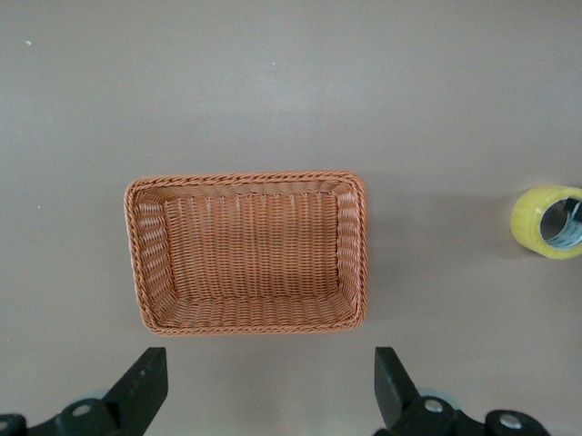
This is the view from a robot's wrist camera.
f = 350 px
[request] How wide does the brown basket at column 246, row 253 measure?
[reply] around 23.4 cm
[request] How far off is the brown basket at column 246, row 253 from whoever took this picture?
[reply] around 56.2 cm
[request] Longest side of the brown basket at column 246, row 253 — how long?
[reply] around 33.7 cm
